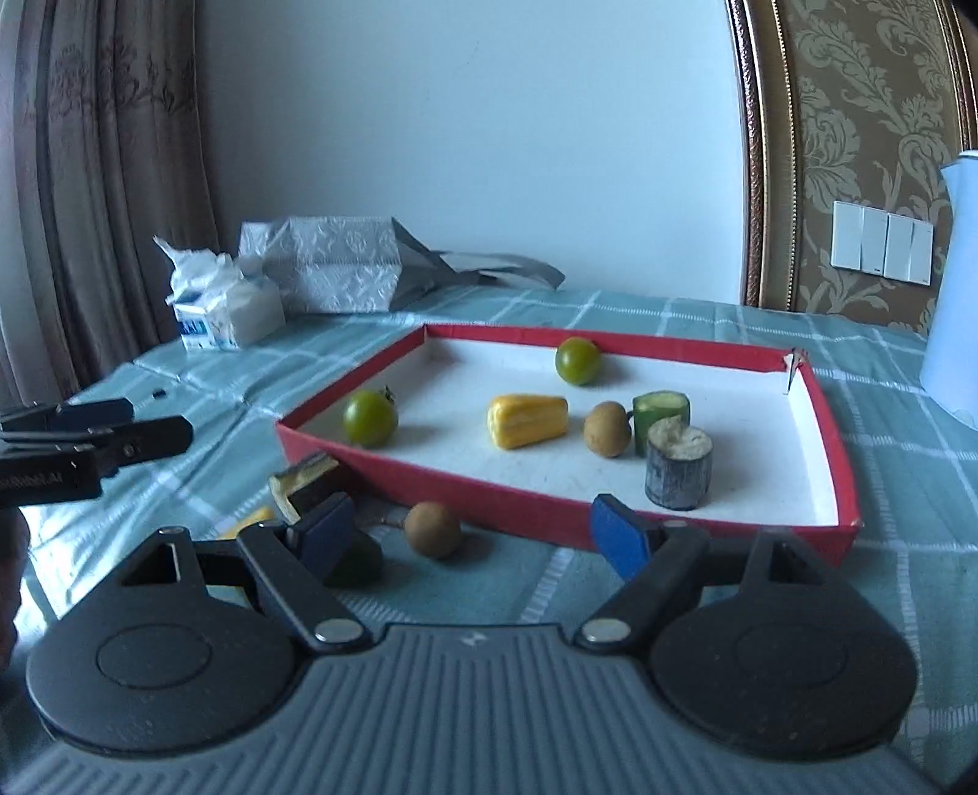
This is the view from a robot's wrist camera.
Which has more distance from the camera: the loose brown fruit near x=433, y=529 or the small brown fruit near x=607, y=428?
That would be the small brown fruit.

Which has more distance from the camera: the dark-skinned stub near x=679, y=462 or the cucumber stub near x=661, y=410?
That would be the cucumber stub.

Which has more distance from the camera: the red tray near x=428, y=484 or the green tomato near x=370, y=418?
That would be the green tomato.

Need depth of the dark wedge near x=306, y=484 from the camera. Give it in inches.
The camera is 8.5 in from the dark wedge near x=306, y=484.

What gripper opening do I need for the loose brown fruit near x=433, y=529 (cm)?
2.8 cm wide.

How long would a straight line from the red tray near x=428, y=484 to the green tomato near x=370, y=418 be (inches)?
Estimated: 3.3 in.

